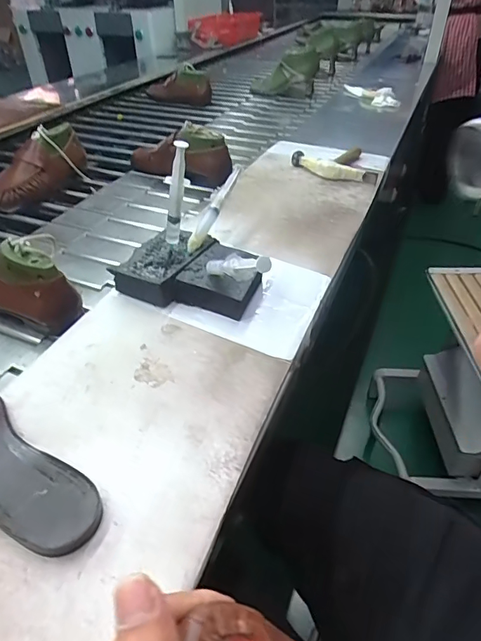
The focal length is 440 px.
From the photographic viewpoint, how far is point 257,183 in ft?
2.675

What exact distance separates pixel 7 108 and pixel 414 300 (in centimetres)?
132.6

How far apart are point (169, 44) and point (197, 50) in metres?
0.145

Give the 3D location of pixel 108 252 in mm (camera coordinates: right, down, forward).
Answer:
(-224, -115, 754)

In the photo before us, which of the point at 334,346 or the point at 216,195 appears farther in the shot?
the point at 334,346

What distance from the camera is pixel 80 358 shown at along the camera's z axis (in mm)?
475

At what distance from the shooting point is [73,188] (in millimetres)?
965

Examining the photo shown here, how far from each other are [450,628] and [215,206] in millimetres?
520

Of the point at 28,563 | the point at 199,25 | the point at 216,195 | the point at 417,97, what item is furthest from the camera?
the point at 199,25

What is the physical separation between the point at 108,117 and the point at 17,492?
1331mm

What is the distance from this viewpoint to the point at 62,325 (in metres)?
0.577

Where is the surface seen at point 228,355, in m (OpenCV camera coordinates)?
(-0.013, 0.038, 0.478)

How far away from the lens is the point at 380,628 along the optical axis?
0.420 metres

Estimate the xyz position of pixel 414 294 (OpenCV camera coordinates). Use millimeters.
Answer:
(533, -79, 1362)

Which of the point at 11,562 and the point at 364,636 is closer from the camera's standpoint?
the point at 11,562

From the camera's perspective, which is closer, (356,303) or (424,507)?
(424,507)

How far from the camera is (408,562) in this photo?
450 mm

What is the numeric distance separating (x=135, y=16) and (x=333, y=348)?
1.825 meters

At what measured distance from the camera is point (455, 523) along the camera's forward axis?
0.478 meters

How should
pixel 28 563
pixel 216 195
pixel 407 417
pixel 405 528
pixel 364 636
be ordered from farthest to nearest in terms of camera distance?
1. pixel 407 417
2. pixel 216 195
3. pixel 405 528
4. pixel 364 636
5. pixel 28 563

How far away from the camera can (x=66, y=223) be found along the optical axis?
843 millimetres

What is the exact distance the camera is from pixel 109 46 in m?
2.170

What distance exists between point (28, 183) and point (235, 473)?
762 millimetres
